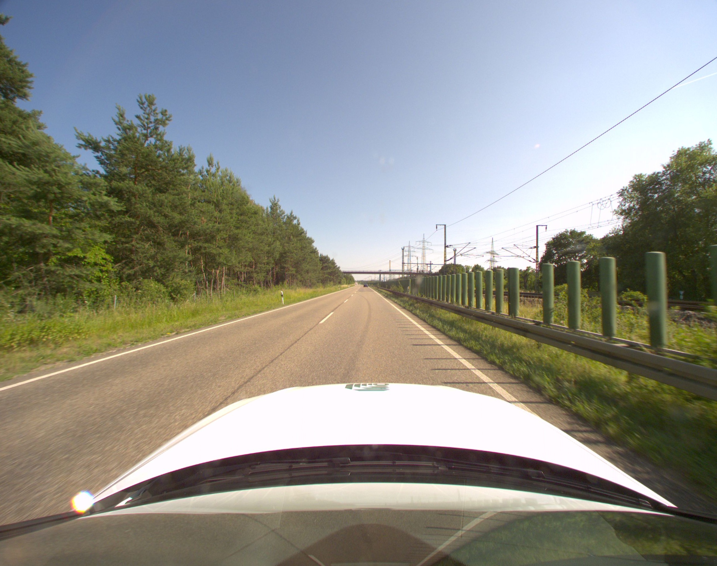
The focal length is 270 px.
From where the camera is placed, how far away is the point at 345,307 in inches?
685

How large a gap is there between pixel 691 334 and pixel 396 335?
5676 millimetres

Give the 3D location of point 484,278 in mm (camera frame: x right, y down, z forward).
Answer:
(3745, -96, 8328)

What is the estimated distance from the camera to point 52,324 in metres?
6.92

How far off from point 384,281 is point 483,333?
147 ft

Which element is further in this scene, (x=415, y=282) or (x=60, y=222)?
(x=415, y=282)

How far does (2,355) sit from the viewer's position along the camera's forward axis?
19.4 feet

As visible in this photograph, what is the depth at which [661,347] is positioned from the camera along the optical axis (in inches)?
130

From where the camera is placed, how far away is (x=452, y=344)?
662cm

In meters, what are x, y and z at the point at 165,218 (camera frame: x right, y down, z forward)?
(-11.44, -3.60, 15.46)

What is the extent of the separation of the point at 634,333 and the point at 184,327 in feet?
39.7

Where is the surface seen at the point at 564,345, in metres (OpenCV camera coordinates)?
(3.34, 1.06, 4.47)

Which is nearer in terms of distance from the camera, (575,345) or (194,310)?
(575,345)

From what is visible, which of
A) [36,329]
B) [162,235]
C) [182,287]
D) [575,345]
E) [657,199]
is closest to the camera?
[575,345]

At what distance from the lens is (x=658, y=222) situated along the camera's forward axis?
33575 mm

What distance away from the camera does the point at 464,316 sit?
9.54 metres

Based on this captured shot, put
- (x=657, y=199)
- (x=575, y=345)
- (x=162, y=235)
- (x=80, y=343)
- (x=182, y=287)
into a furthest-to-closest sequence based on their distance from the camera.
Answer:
(x=657, y=199) > (x=162, y=235) > (x=182, y=287) > (x=80, y=343) > (x=575, y=345)

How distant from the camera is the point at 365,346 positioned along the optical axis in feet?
21.5

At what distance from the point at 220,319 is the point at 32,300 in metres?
6.30

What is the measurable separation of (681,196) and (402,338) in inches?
1867

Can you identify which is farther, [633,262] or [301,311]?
[633,262]

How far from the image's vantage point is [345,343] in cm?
682

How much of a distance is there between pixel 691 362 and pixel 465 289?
7.12 metres
